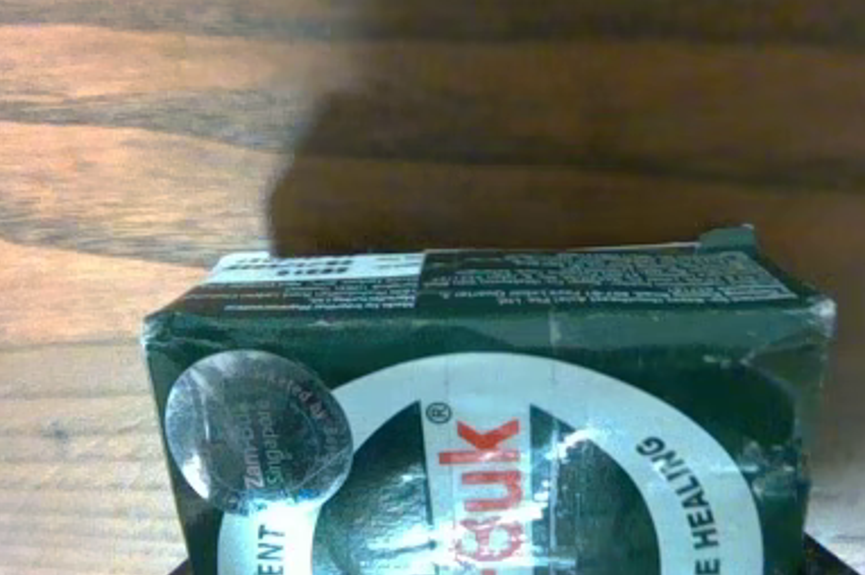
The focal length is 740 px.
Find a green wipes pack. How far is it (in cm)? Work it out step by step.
Location: (487, 431)
Edge pixels: (173, 486), (805, 474)
Size in pixels = sqrt((805 - 173)**2 + (486 - 474)**2) = 632 px
Real size ~ 5.8 cm
Distance = focal length * real size / size in pixels = 740 * 5.8 / 632 = 6.8 cm
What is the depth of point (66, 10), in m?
0.090
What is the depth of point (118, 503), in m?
0.119
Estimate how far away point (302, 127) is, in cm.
9.0
